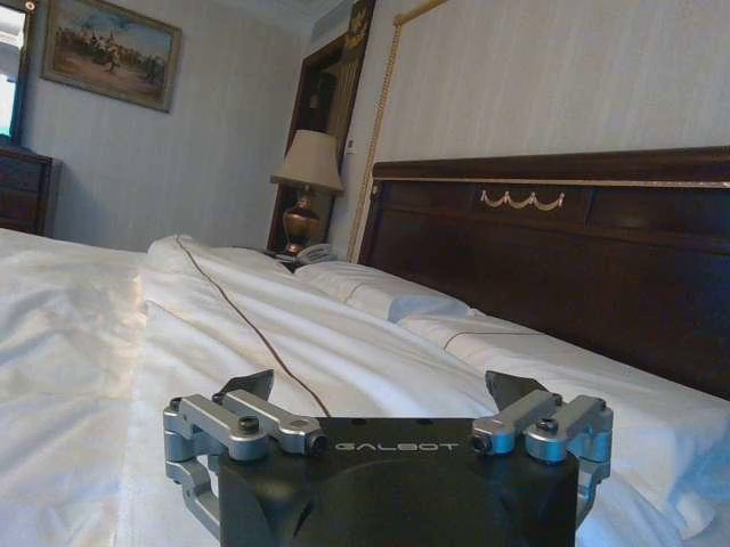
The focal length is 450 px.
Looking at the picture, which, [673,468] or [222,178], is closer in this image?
[673,468]

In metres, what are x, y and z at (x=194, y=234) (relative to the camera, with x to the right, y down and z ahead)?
(-1.302, -0.344, 3.525)

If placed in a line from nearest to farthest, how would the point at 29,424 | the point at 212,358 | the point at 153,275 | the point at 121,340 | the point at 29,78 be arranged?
the point at 29,424, the point at 212,358, the point at 121,340, the point at 153,275, the point at 29,78

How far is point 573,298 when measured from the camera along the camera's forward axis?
1.212 metres

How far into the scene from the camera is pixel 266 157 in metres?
3.649

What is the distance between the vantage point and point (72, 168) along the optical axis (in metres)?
3.058

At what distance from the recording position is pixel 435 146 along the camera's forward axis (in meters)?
1.908

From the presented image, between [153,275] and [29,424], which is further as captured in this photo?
[153,275]

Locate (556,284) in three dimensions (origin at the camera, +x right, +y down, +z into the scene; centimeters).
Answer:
(55.8, 1.9, 126.3)

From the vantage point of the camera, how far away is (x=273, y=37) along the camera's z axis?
3.484 metres

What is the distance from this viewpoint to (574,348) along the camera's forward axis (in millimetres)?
1023

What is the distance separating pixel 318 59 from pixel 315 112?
1.322ft

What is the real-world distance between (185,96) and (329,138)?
4.915 feet

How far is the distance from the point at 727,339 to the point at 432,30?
1757 mm

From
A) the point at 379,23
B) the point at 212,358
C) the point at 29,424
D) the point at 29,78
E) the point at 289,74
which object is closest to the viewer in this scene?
the point at 29,424

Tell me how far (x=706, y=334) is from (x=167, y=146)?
133.36 inches

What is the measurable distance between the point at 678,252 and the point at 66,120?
3501mm

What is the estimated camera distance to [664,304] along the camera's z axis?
1009 mm

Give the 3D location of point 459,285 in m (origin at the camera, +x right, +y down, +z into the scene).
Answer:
(0.360, 0.028, 1.613)

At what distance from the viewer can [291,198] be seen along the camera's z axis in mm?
3654

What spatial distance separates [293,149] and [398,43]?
2.564 ft

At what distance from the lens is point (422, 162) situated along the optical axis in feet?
6.101

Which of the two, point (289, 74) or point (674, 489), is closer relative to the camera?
point (674, 489)
